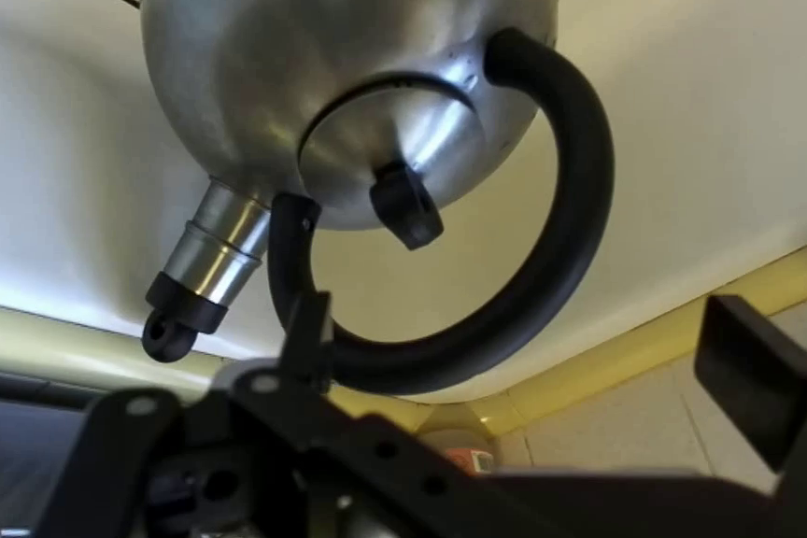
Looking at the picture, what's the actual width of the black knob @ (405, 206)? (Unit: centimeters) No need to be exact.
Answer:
2 cm or so.
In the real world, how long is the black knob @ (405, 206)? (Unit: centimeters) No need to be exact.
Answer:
Best guess, 3 cm.
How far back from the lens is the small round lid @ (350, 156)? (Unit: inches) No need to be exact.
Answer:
10 in or so.
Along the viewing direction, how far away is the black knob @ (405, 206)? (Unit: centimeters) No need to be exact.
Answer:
25 cm or so.
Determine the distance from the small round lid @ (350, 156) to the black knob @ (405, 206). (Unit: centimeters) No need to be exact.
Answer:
Roughly 3 cm.
